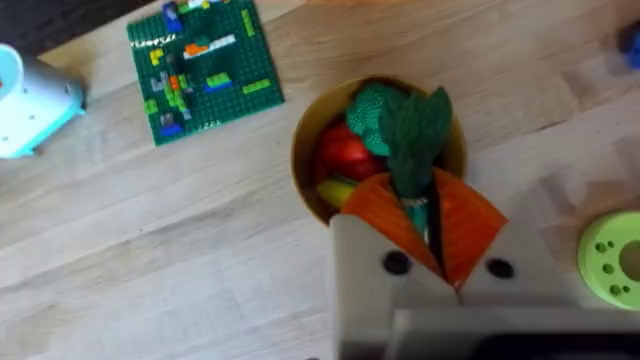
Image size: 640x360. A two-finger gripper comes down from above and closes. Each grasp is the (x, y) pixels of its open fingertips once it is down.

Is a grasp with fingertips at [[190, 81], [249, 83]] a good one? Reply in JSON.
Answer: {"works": false, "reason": "blocked"}

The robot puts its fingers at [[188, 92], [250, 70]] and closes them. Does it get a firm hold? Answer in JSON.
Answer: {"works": false, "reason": "blocked"}

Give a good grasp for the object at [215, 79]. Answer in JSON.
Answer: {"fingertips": [[215, 65], [222, 96]]}

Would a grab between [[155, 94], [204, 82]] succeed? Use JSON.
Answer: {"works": true}

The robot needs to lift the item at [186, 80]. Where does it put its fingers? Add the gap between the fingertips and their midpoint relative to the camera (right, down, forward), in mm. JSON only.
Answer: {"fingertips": [[160, 88], [198, 80]], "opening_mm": 50, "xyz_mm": [-167, -121, 443]}

